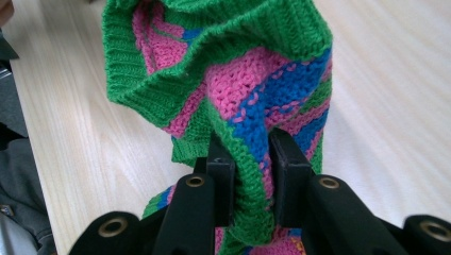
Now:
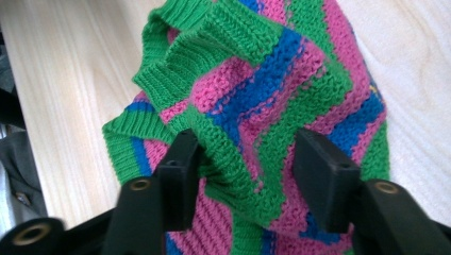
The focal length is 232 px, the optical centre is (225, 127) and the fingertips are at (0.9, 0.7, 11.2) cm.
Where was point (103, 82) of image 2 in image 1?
[97, 110]
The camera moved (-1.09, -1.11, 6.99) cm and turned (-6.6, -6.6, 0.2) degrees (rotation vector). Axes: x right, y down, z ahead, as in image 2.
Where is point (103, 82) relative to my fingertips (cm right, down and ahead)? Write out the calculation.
In image 1: (97, 110)
Lens distortion: small
Without the rotation = (97, 110) rotated by (6.6, 6.6, -0.2) degrees = (128, 85)
Disparity in x = 128 - 103 = 25 px
Pixels from centre = 128 - 225 = -97 px
Depth = (focal length · move right - pixels from centre · move ahead) / disparity = (232 · (-1.09) - (-97) · 6.99) / 25 = (-252.88 - (-678.03)) / 25 = 425.15 / 25 = 17.0 cm
Right of the camera = (x - centre x) · depth / focal length = (103 - 225) · 17.0 / 232 = -8.9 cm
Down from the camera = (y - centre y) · depth / focal length = (82 - 127) · 17.0 / 232 = -3.3 cm
Offset = (right, down, depth) - fingertips = (-8.9, -3.3, 17.0) - (0.9, 0.7, 11.2) = (-9.8, -4.0, 5.8) cm
Would closing now pinch that exact spot? no
